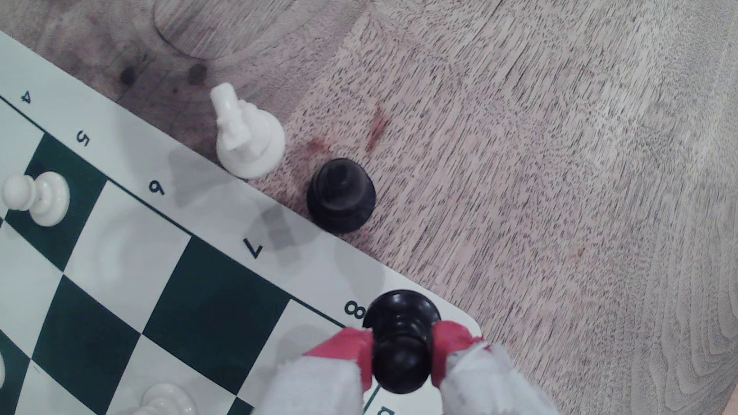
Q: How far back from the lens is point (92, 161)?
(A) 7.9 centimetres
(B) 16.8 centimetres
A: (B) 16.8 centimetres
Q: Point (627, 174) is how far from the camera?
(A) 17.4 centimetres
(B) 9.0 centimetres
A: (A) 17.4 centimetres
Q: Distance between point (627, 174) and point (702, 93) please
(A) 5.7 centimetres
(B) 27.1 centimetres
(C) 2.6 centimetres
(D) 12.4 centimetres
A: (A) 5.7 centimetres
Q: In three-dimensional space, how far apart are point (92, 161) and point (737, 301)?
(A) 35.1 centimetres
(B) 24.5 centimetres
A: (B) 24.5 centimetres
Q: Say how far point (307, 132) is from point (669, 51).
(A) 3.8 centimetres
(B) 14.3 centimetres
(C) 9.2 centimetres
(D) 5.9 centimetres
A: (B) 14.3 centimetres
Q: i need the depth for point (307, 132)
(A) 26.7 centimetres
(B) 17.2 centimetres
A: (B) 17.2 centimetres
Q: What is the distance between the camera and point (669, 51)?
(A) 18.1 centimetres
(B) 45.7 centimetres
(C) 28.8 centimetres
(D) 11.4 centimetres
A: (A) 18.1 centimetres
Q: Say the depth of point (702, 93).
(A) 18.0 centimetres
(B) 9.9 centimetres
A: (A) 18.0 centimetres
